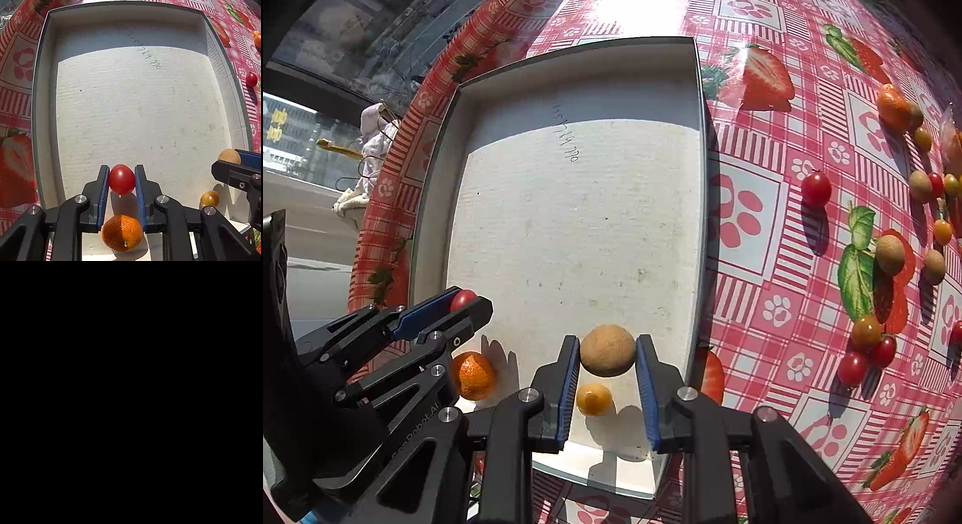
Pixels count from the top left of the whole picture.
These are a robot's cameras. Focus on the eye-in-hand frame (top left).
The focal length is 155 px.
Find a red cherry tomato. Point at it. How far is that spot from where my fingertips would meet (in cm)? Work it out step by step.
Where the fingertips would meet: pixel (121, 169), depth ≈ 13.1 cm
Red cherry tomato: pixel (121, 179), depth ≈ 10.9 cm
Forward = object depth - fingertip depth = 10.9 - 13.1 = -2.2 cm
Right of the fingertips ≈ 0.0 cm
Down from the fingertips ≈ 0.1 cm
Distance = √(forward² + right² + down²) = √((-2.2)² + 0.0² + 0.1²) = 2.2 cm
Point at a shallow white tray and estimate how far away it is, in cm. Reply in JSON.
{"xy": [141, 108], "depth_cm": 15.3}
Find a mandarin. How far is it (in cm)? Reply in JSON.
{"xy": [122, 232], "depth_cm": 10.6}
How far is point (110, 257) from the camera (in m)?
0.12
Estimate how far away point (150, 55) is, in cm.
16.5
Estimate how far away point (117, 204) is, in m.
0.14
